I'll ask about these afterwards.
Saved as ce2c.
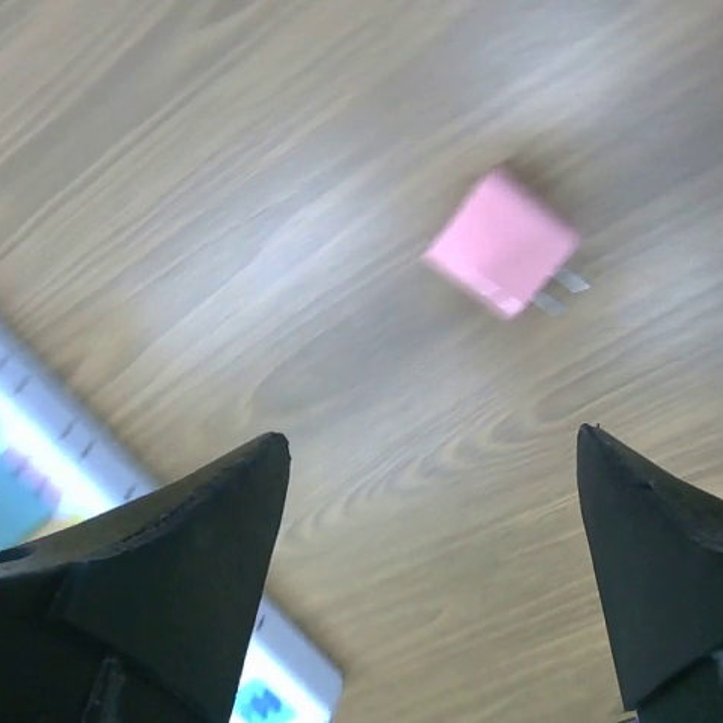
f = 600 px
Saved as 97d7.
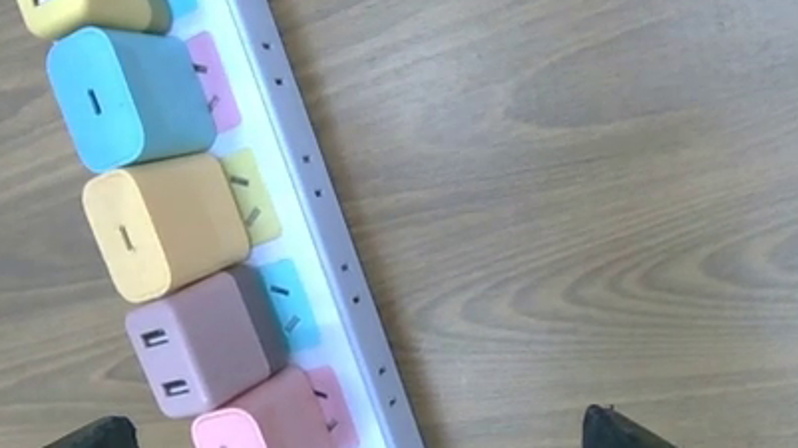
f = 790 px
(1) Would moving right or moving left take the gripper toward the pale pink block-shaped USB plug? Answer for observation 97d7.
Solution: left
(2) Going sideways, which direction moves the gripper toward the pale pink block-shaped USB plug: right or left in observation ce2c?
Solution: right
